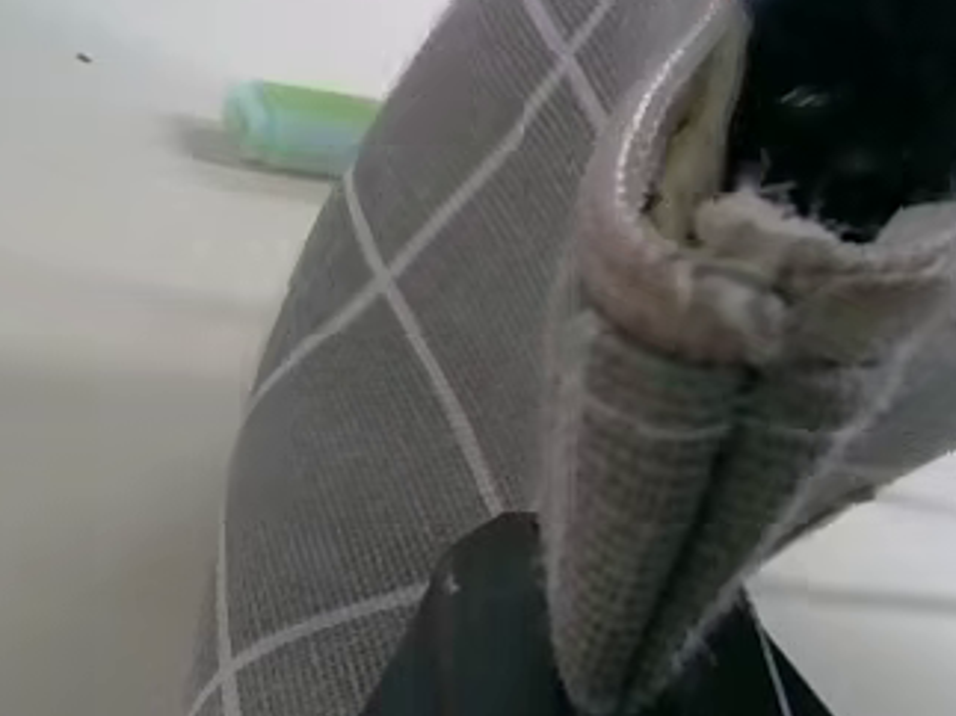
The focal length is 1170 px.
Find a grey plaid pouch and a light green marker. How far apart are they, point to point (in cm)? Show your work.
Grey plaid pouch: pixel (415, 480), depth ≈ 11.4 cm
Light green marker: pixel (297, 125), depth ≈ 29.0 cm
Difference in the image plane ≈ 9.6 cm
Depth difference = 29.0 - 11.4 = 17.6 cm
Straight-line distance = sqrt(difference in the image plane^2 + depth difference^2) = sqrt(9.6^2 + 17.6^2) = 20.0 cm
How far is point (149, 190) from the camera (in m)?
0.263
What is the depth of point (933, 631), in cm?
25.5
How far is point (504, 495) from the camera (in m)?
0.106
